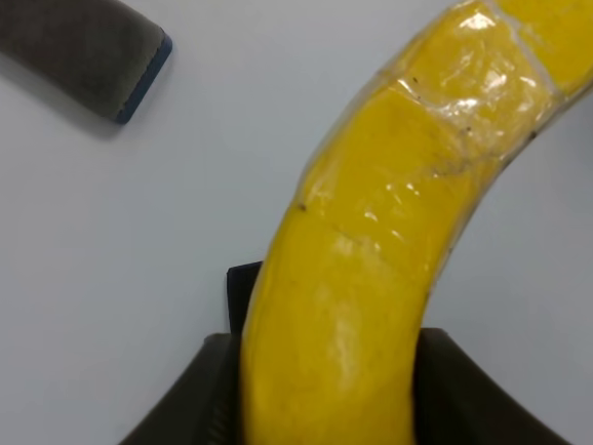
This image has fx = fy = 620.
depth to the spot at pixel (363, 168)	0.100m
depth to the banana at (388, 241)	0.097m
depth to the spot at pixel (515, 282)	0.299m
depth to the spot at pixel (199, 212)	0.323m
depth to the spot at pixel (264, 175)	0.320m
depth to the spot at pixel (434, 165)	0.101m
